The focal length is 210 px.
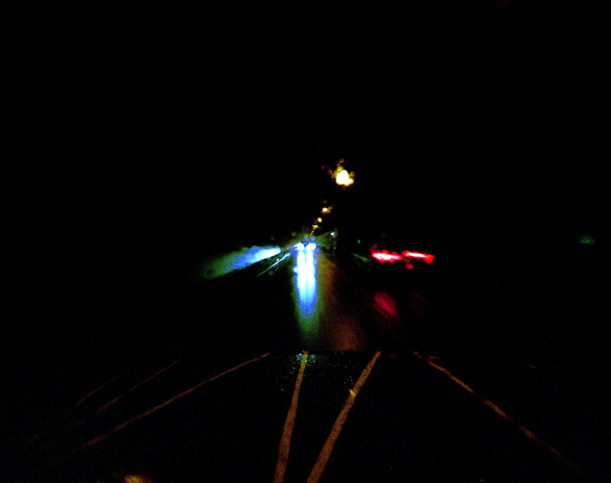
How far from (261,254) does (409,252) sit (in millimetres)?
12121

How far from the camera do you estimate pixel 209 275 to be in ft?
25.5

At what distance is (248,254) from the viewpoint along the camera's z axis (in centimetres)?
1302

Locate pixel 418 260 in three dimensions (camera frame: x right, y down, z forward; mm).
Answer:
(3224, 465, 6189)

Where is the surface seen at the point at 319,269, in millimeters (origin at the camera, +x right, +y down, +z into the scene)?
(741, 1500, 12802)

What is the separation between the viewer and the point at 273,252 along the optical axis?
22.4 meters

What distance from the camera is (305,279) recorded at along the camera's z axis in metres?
9.51

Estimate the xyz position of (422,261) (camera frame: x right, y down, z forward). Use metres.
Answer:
(3.30, 0.50, 6.10)

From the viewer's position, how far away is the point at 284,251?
1252 inches

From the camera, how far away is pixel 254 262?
553 inches

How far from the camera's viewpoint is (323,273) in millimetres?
11026

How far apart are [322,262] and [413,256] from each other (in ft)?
36.2

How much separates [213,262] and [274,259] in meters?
10.3

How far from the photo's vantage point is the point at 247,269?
40.0 feet

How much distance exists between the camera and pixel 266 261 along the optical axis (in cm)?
1670
